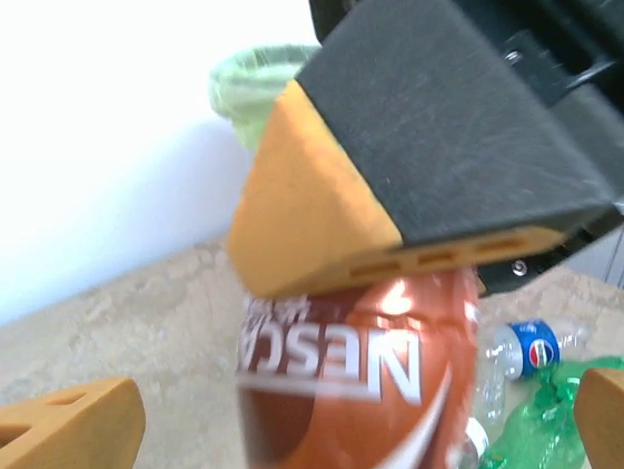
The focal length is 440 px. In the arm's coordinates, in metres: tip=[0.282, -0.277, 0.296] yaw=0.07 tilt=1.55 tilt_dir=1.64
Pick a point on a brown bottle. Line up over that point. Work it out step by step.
Brown bottle: at (357, 378)
Spot straight below the gripper: (355, 391)
Gap right in the image: about 0.001 m
Gap up in the image: about -0.007 m (measured parallel to the ground, though from here the point appears above the landing spot)
Image right, in the arm's axes = (cos(yaw), sin(yaw)) = (cos(0.07), sin(0.07)) = (0.998, 0.070)
Image up, in the arm's axes = (-sin(yaw), cos(yaw)) = (-0.070, 0.998)
Move = gap right * image right + gap up * image up = 0.001 * (0.998, 0.070) + (-0.007) * (-0.070, 0.998) = (0.001, -0.007) m
New position = tip + move = (0.282, -0.277) + (0.001, -0.007) = (0.283, -0.284) m
Length of the move = sqrt(0.001^2 + (-0.007)^2) = 0.007 m
Lined up before moving (within 0.02 m)? 0.007 < 0.02, so yes
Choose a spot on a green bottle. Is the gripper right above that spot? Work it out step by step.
Green bottle: at (530, 465)
Spot straight below the gripper: (355, 391)
Gap right in the image: about 0.133 m
Gap up in the image: about 0.140 m (measured parallel to the ground, though from here the point appears below the landing spot)
Image right, in the arm's axes = (cos(yaw), sin(yaw)) = (cos(0.07), sin(0.07)) = (0.998, 0.070)
Image up, in the arm's axes = (-sin(yaw), cos(yaw)) = (-0.070, 0.998)
Move = gap right * image right + gap up * image up = 0.133 * (0.998, 0.070) + 0.140 * (-0.070, 0.998) = (0.123, 0.149) m
New position = tip + move = (0.282, -0.277) + (0.123, 0.149) = (0.405, -0.128) m
Length of the move = sqrt(0.123^2 + 0.149^2) = 0.193 m
Lined up (within 0.02 m)? 0.193 >= 0.02, so no
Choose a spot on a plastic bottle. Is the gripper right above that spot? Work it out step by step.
Plastic bottle: at (517, 348)
Spot straight below the gripper: (355, 391)
Gap right in the image: about 0.165 m
Gap up in the image: about 0.267 m
Image right, in the arm's axes = (cos(yaw), sin(yaw)) = (cos(0.07), sin(0.07)) = (0.998, 0.070)
Image up, in the arm's axes = (-sin(yaw), cos(yaw)) = (-0.070, 0.998)
Move = gap right * image right + gap up * image up = 0.165 * (0.998, 0.070) + 0.267 * (-0.070, 0.998) = (0.146, 0.278) m
New position = tip + move = (0.282, -0.277) + (0.146, 0.278) = (0.428, 0.001) m
Length of the move = sqrt(0.146^2 + 0.278^2) = 0.314 m
Lined up (within 0.02 m)? 0.314 >= 0.02, so no
